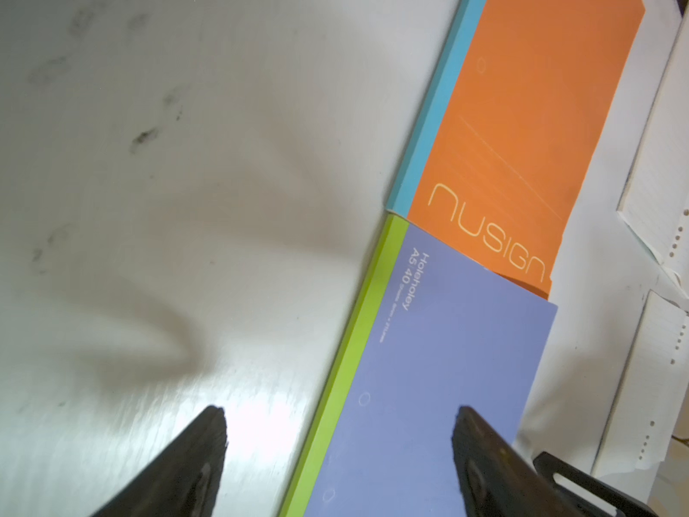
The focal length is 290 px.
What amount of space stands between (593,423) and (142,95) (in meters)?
0.448

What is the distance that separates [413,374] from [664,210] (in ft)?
1.115

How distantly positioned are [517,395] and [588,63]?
22.1 cm

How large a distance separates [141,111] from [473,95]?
0.147 metres

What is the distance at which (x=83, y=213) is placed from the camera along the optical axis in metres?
0.083

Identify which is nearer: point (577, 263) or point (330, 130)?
point (330, 130)

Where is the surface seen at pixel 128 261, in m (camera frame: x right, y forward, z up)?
(-0.069, 0.090, -0.001)

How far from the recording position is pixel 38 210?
0.258 ft

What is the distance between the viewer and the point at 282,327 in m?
0.120

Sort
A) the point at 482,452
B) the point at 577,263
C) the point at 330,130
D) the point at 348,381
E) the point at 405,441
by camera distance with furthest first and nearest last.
the point at 577,263, the point at 405,441, the point at 348,381, the point at 330,130, the point at 482,452

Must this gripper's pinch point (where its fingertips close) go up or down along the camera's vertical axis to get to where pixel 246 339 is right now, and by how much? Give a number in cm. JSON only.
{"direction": "up", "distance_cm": 2.0}

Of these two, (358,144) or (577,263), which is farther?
(577,263)

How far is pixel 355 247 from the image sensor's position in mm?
132

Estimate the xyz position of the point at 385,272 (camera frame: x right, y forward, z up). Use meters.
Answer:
(0.019, 0.138, -0.006)

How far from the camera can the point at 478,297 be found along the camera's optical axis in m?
0.175

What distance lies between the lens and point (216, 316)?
106 millimetres

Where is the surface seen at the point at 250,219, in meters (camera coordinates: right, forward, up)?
(-0.035, 0.107, 0.014)

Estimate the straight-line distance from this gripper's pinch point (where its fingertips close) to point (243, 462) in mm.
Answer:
57

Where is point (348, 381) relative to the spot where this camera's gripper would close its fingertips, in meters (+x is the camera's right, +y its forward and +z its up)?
(0.003, 0.043, -0.005)

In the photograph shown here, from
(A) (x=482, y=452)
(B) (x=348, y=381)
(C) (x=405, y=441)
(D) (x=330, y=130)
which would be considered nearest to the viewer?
(A) (x=482, y=452)

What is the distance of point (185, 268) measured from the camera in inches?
3.88

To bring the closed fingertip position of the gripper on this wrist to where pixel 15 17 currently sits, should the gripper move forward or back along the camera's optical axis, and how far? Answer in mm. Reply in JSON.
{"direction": "back", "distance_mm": 24}

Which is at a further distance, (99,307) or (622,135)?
(622,135)

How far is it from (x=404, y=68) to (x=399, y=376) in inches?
5.57

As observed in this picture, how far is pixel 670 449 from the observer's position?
52.7cm

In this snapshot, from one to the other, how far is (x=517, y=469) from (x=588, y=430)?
343 mm

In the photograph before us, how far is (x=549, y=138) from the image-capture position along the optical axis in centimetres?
18.7
